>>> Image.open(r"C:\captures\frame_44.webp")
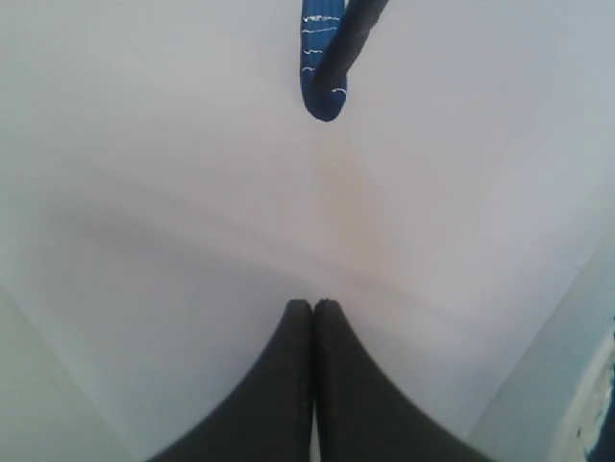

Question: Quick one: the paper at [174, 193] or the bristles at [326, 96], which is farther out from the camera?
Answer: The bristles.

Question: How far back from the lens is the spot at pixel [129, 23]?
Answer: 17.5 cm.

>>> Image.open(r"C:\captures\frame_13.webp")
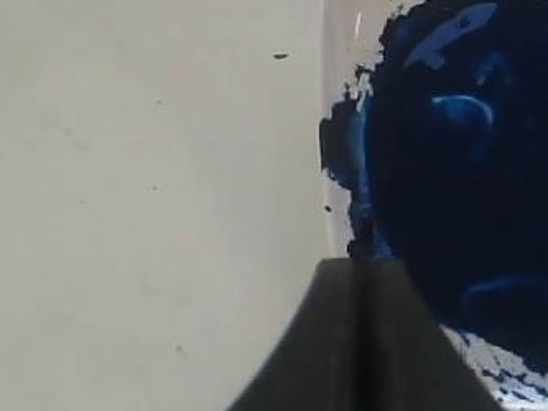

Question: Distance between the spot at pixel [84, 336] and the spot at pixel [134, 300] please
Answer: 2.3 cm.

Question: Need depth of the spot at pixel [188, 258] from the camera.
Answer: 35.8 cm.

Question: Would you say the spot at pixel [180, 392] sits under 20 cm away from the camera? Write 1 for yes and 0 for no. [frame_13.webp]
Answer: 0

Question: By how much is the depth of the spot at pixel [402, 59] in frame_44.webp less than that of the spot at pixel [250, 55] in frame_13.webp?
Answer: 19.9 cm.

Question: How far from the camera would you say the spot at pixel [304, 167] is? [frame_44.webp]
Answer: 16.7 cm.

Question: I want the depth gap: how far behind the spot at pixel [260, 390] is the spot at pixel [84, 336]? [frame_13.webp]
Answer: 26.3 cm.

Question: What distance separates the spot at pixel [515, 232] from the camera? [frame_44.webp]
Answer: 17.7 cm.

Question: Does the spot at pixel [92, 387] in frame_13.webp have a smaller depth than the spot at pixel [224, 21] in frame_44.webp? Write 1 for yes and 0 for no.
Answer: 0

